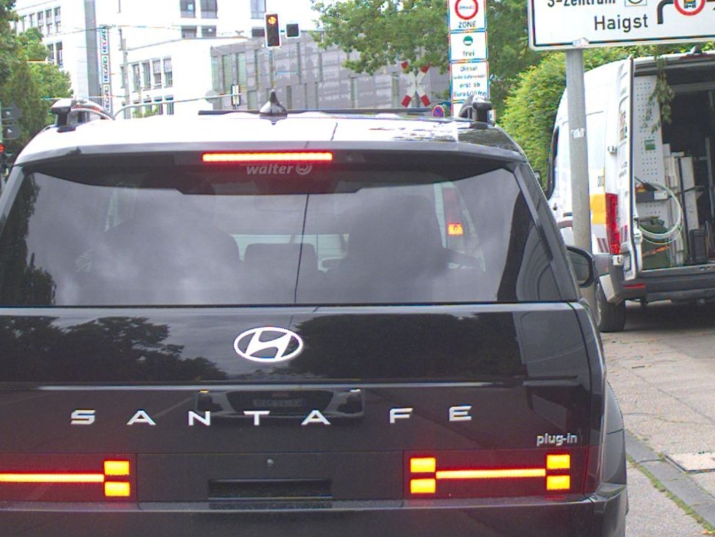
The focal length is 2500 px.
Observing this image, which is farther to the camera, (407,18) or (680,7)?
(407,18)

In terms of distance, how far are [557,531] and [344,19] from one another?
192 feet

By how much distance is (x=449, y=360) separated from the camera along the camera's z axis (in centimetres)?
608

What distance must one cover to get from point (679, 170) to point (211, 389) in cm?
1795

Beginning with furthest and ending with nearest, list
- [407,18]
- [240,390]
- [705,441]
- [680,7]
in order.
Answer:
1. [407,18]
2. [680,7]
3. [705,441]
4. [240,390]

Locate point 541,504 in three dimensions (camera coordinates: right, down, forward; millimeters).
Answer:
(441, 559, 5980)

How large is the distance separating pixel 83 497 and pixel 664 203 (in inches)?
693

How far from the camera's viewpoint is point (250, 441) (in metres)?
6.02

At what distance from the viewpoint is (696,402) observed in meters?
16.8

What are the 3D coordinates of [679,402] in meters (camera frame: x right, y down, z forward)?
(2.18, 0.90, 16.92)

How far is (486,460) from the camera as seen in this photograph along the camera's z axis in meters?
6.03

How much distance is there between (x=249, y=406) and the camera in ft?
19.8

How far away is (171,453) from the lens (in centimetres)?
603

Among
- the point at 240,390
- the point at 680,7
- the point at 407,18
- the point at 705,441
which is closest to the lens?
the point at 240,390

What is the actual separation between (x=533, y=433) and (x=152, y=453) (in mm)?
916

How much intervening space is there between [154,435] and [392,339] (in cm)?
61

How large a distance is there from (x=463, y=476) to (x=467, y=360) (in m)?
0.28

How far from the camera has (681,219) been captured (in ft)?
76.4

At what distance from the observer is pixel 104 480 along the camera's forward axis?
604 centimetres

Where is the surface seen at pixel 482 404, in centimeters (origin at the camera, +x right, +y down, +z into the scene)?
(30, 33, 603)

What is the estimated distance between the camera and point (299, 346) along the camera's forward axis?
605 cm

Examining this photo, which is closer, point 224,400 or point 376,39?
point 224,400
